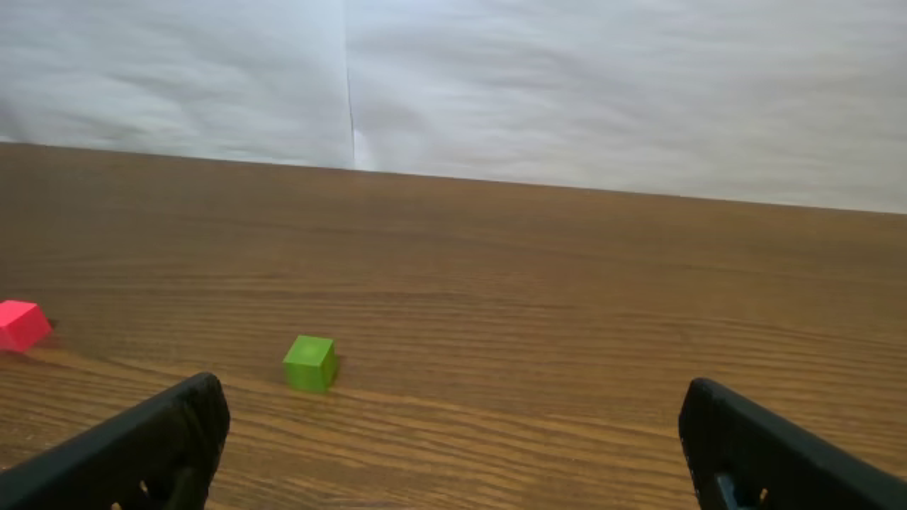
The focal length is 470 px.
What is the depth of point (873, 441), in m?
0.294
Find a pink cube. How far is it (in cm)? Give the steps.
Pixel: (21, 325)
Edge pixels: (26, 301), (26, 350)
Apparent span = 350 - 301 = 49 px
Real span ~ 3.7 cm
Depth = focal length * real span / apparent span = 470 * 3.7 / 49 = 35.5 cm
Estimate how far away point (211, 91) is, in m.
0.633
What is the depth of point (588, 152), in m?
0.599
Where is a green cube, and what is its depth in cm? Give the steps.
Pixel: (309, 363)
Edge pixels: (310, 336), (310, 391)
Apparent span = 391 - 336 = 55 px
Real span ~ 3.7 cm
Depth = focal length * real span / apparent span = 470 * 3.7 / 55 = 31.6 cm
